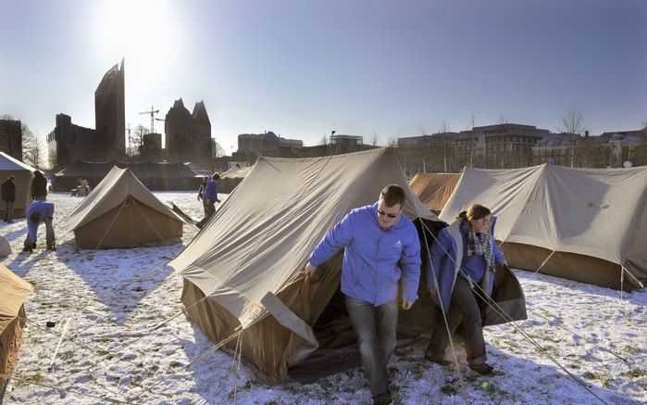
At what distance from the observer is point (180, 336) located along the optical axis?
495 centimetres

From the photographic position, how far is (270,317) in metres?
3.81

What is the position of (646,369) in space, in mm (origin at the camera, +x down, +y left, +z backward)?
(1818, -3524, -4273)

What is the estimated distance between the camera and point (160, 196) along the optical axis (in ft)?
102

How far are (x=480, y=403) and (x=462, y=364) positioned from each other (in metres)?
0.72

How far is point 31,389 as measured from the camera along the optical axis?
3686 mm

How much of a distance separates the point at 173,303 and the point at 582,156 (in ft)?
121

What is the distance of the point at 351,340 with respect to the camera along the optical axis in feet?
14.6

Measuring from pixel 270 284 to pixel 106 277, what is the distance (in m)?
5.08

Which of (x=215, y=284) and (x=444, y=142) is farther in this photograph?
(x=444, y=142)

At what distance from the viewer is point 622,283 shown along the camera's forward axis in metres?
6.86

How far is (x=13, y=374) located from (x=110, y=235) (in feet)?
21.6

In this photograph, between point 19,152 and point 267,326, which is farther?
point 19,152

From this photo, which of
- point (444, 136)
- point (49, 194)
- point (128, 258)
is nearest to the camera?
point (128, 258)

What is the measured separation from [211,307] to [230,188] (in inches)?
1229

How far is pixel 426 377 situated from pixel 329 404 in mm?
1111

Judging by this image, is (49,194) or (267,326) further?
(49,194)

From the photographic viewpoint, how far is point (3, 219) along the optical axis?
15453mm

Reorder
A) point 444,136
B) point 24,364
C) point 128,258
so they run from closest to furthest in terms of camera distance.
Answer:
1. point 24,364
2. point 128,258
3. point 444,136

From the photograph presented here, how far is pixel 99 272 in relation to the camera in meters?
7.93

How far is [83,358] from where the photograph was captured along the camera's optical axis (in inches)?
171

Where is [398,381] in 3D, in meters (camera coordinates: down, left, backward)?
(1.81, -0.76, -3.96)

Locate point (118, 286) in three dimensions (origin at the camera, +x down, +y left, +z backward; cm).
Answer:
(150, 365, -696)
